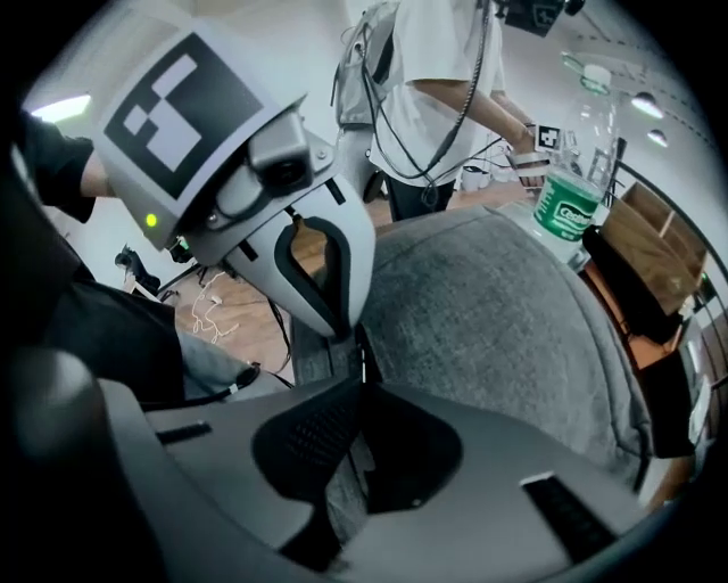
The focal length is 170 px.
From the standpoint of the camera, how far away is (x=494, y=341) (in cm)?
9.0

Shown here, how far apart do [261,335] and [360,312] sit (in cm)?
147.6

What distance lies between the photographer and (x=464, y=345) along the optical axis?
95mm

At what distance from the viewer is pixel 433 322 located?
110 mm

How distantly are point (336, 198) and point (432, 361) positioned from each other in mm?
128

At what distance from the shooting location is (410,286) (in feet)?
0.45

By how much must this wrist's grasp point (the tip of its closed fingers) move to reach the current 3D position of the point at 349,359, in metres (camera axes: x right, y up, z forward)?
(-0.004, -0.002, 0.023)

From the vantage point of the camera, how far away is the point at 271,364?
1116 millimetres

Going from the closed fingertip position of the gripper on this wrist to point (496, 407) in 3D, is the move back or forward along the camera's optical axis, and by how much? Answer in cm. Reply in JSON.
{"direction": "back", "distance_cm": 3.5}

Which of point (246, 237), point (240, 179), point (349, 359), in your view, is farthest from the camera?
point (349, 359)

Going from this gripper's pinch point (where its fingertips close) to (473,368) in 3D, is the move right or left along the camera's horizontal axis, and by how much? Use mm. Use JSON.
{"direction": "right", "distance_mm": 72}

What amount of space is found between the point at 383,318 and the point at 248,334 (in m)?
1.62

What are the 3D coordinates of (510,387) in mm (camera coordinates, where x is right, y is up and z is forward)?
(85, -57, 74)

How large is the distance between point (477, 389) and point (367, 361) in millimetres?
72

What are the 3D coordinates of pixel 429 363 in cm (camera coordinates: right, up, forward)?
(4.0, -4.5, 9.7)

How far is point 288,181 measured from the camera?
0.295 ft

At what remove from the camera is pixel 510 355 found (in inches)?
3.26

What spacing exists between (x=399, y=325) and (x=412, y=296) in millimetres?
25

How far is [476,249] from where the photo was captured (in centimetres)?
13.1

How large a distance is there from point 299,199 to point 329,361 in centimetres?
12.7

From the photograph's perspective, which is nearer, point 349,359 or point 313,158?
point 313,158

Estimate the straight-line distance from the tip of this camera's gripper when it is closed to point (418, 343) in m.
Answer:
0.05

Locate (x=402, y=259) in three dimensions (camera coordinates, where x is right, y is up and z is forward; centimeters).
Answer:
(3.5, 2.9, 15.7)

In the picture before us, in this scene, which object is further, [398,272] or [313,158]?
[398,272]

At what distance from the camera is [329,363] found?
0.13 meters

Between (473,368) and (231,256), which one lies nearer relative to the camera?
(473,368)

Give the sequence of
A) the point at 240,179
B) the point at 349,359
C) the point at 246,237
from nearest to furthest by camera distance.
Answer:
the point at 240,179, the point at 246,237, the point at 349,359
